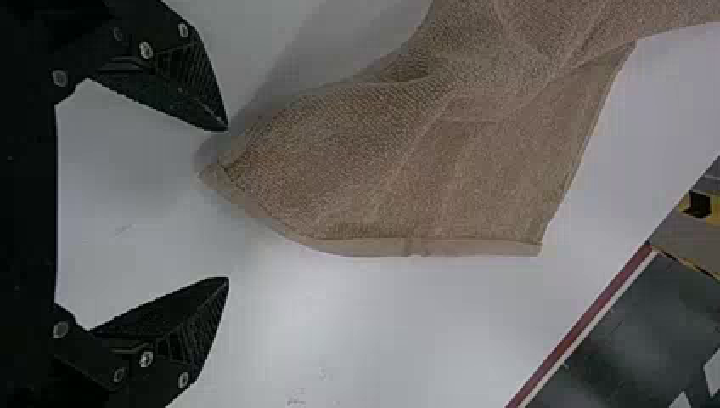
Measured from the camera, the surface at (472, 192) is 292 millimeters away.
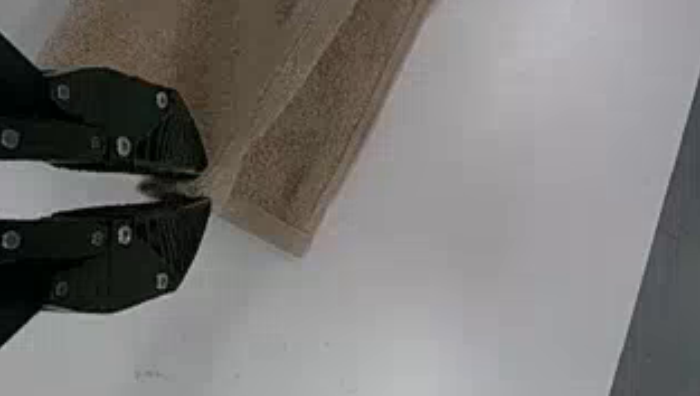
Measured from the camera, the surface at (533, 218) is 343 millimeters away.
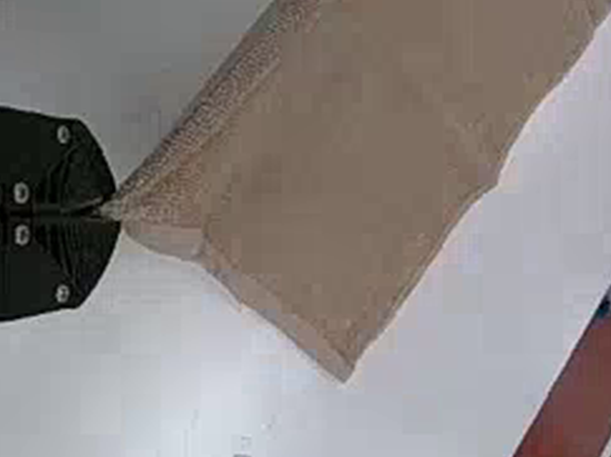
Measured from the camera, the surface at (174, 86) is 301 millimeters away.
